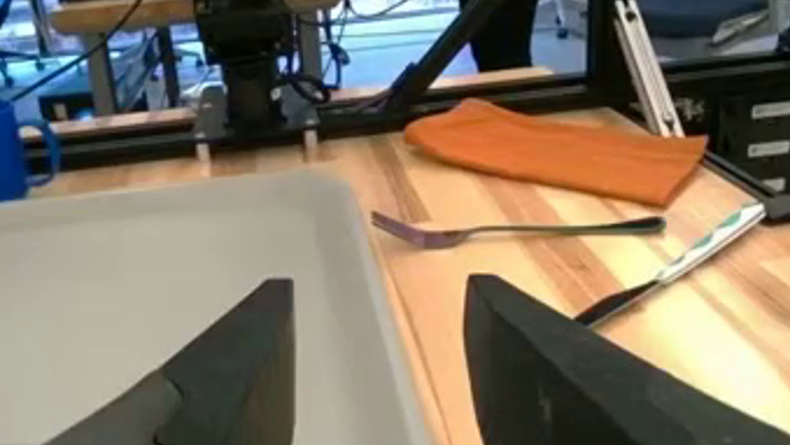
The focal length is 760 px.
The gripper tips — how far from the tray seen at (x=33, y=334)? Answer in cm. 41.2 centimetres.
